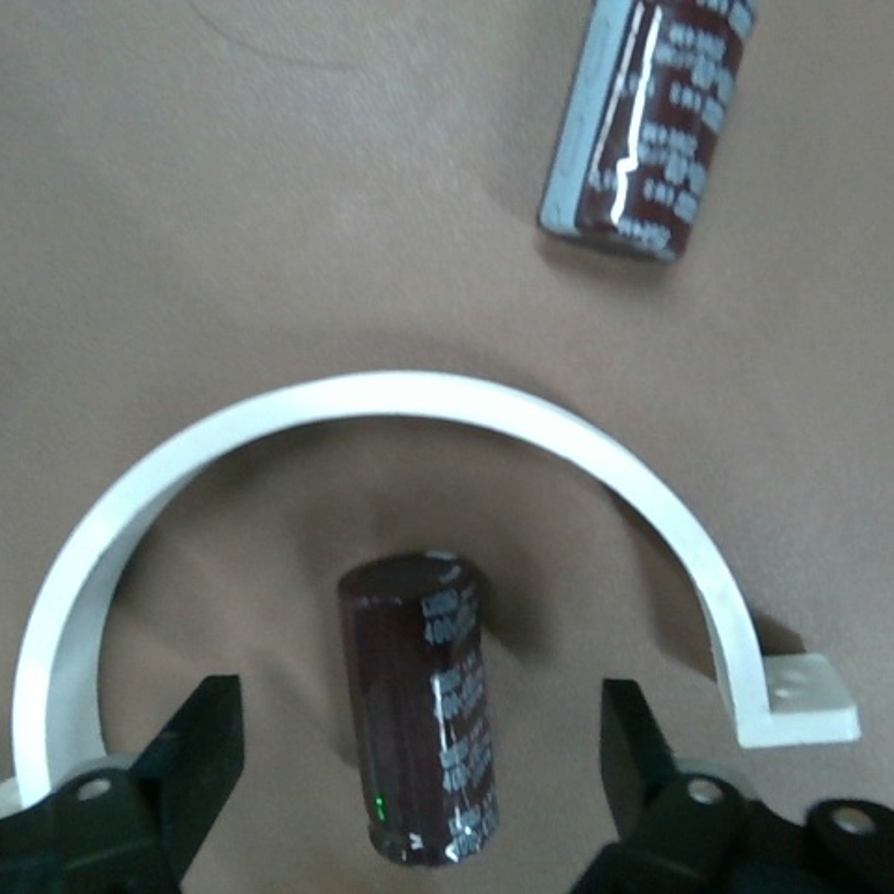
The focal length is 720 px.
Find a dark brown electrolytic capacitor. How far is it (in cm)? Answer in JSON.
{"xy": [423, 717], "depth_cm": 14.9}
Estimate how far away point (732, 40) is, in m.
0.126
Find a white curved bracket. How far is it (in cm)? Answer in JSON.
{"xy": [423, 401], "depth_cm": 14.6}
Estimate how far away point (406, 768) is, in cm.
15.1
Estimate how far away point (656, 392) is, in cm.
16.2
